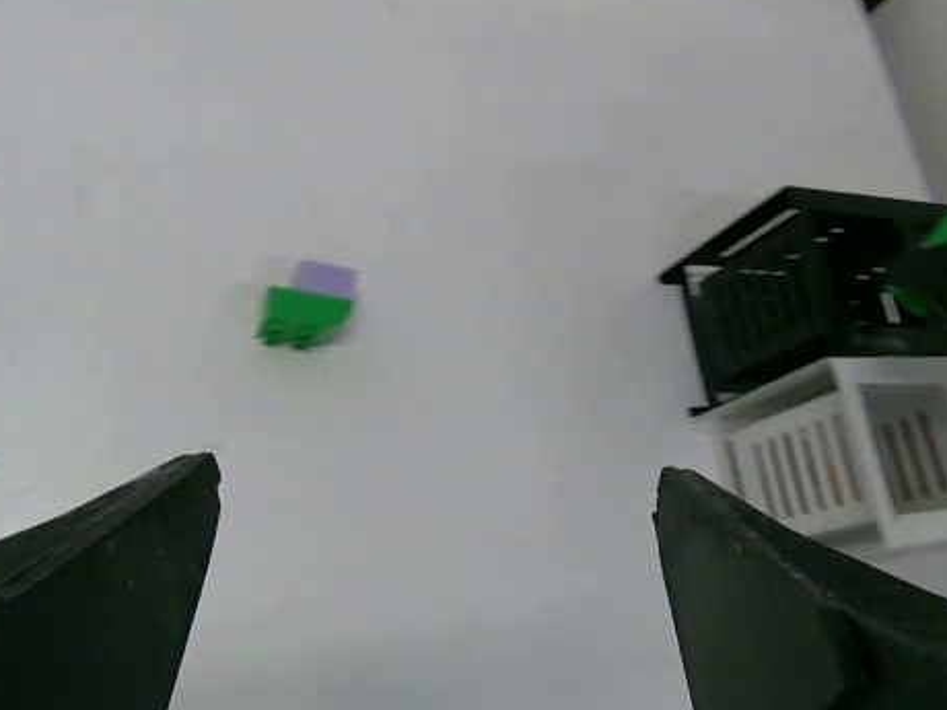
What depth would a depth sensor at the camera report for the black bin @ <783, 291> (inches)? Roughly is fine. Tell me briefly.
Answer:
Somewhere near 19 in.
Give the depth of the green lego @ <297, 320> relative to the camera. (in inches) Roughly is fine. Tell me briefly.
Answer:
About 17 in from the camera.
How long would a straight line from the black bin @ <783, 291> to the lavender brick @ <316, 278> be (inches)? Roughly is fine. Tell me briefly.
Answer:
Close to 11 in.
